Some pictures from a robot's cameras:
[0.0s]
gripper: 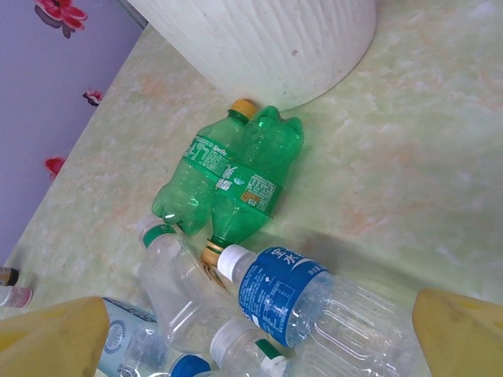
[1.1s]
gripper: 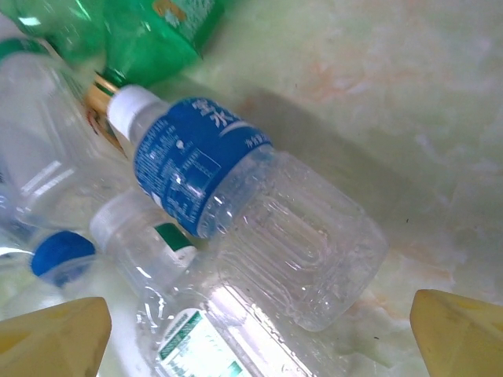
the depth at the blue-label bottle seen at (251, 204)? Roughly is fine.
14 centimeters
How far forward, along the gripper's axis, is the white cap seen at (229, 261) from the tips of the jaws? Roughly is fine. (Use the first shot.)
14 centimeters
